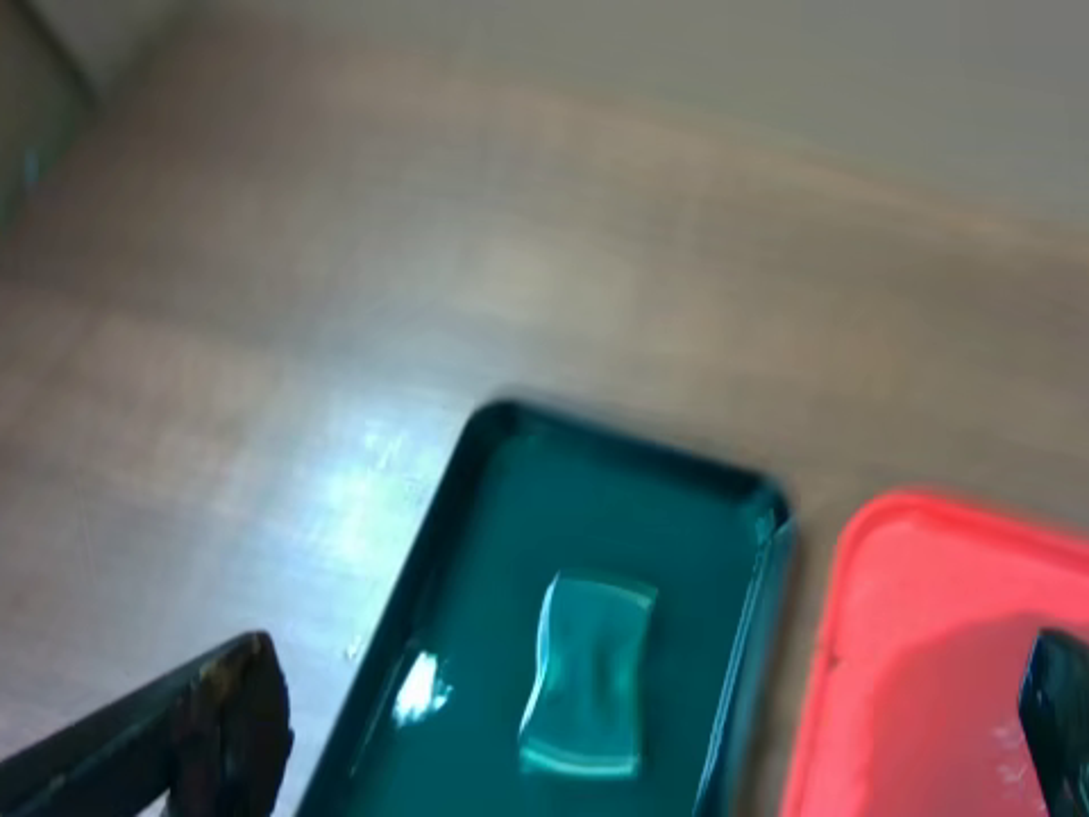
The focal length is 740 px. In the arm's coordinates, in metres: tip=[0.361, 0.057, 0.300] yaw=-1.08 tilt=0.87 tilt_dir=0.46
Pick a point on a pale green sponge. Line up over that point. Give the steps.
Pale green sponge: at (591, 672)
Where the gripper would land: (630, 716)
Gap right in the picture ≈ -0.020 m
Gap up in the picture ≈ 0.021 m
Picture right, in the arm's axes = (cos(yaw), sin(yaw)) = (cos(-1.08), sin(-1.08)) = (0.471, -0.882)
Picture up, in the arm's axes = (-sin(yaw), cos(yaw)) = (0.882, 0.471)
Move = gap right × picture right + gap up × picture up = -0.020 × (0.471, -0.882) + 0.021 × (0.882, 0.471) = (0.009, 0.028) m
Goal = tip + move = (0.361, 0.057) + (0.009, 0.028) = (0.370, 0.085) m
Length of the move = √(0.009² + 0.028²) = 0.029 m
Already lined up (within 0.02 m)? 0.029 ≥ 0.02, so no
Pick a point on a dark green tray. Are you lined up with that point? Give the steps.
Dark green tray: at (477, 545)
Where the gripper would land: (630, 716)
Gap right in the picture ≈ -0.087 m
Gap up in the picture ≈ 0.087 m
Picture right, in the arm's axes = (cos(yaw), sin(yaw)) = (cos(-1.08), sin(-1.08)) = (0.471, -0.882)
Picture up, in the arm's axes = (-sin(yaw), cos(yaw)) = (0.882, 0.471)
Move = gap right × picture right + gap up × picture up = -0.087 × (0.471, -0.882) + 0.087 × (0.882, 0.471) = (0.036, 0.118) m
Goal = tip + move = (0.361, 0.057) + (0.036, 0.118) = (0.397, 0.175) m
Length of the move = √(0.036² + 0.118²) = 0.123 m
Lined up (within 0.02 m)? 0.123 ≥ 0.02, so no
